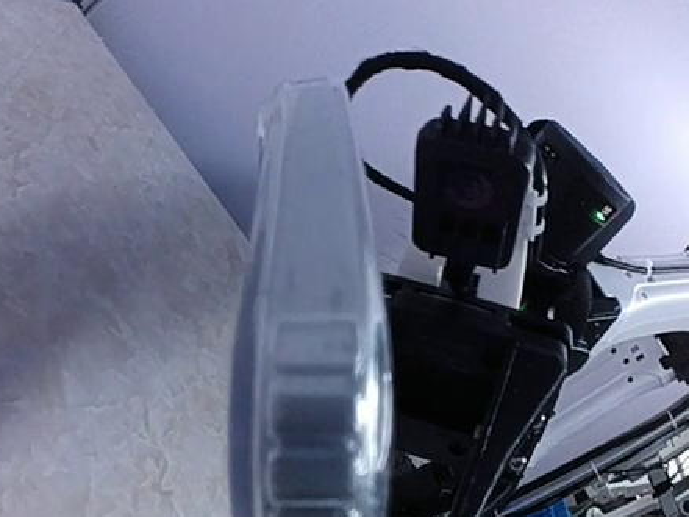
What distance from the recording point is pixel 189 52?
0.699 metres

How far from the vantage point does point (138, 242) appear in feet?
1.516

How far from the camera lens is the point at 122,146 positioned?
1.762ft

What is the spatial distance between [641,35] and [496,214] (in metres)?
0.628

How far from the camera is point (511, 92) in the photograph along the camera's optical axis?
66.0 cm

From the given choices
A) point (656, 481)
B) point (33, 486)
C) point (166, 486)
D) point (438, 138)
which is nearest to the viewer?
point (438, 138)

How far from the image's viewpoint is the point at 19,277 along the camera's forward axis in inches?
12.37

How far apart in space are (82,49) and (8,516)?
0.544 metres

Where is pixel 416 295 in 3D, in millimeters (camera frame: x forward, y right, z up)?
(212, 28, -14)

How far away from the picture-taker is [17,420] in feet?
0.831

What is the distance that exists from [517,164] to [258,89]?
1.983 feet

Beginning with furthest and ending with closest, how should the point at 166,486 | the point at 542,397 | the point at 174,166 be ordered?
1. the point at 174,166
2. the point at 166,486
3. the point at 542,397

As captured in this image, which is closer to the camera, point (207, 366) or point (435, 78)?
point (207, 366)

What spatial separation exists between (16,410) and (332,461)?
0.276 m

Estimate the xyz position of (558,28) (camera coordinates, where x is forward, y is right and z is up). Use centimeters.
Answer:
(62.9, 27.4, 29.3)

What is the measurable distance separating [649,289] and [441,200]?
32.2 centimetres

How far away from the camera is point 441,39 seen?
0.656m

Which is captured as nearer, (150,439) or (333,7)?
(150,439)

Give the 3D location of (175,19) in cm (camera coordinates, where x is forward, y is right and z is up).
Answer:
(69.2, -22.7, 33.4)

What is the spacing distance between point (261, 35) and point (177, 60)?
0.405 feet

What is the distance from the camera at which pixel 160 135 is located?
2.070 ft

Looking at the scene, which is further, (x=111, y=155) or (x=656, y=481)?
(x=656, y=481)

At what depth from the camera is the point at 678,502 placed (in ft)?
2.611
